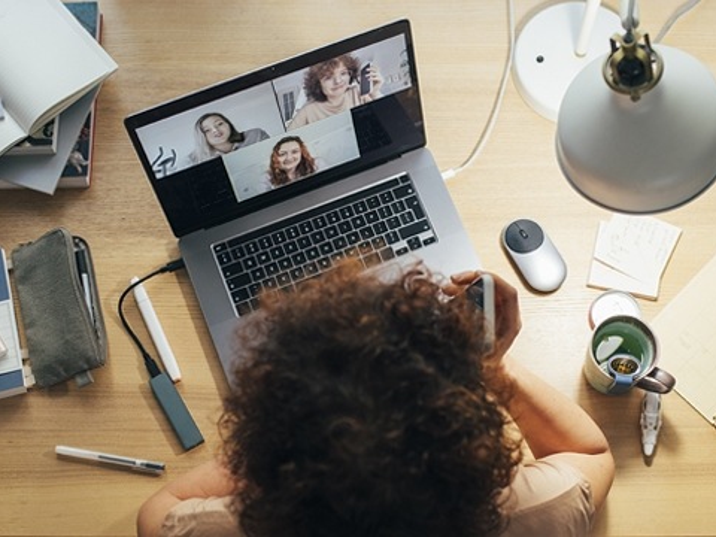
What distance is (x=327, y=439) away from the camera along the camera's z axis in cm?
84

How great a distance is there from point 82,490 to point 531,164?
71cm

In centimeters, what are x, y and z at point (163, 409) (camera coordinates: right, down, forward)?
(-24, 18, 122)

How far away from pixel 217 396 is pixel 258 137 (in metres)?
0.33

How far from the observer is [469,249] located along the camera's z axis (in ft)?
4.10

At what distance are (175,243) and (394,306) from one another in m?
0.49

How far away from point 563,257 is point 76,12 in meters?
0.76

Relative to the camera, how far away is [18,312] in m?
1.26

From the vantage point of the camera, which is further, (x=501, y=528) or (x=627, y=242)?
(x=627, y=242)

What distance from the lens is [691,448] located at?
1174 mm

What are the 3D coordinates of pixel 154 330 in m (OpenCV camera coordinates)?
(-0.26, 0.08, 1.25)

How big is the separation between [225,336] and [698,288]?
61 centimetres

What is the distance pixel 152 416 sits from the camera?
1.22 metres

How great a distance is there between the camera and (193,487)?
1158mm

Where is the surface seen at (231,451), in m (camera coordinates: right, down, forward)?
(-0.12, 0.18, 0.96)

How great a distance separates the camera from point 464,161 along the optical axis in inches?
51.9

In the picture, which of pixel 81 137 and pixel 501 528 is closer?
pixel 501 528

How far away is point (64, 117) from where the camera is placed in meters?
1.32

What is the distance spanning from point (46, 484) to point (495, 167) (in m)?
0.70

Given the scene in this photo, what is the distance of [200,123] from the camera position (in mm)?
1150

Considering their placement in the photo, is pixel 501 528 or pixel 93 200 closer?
pixel 501 528
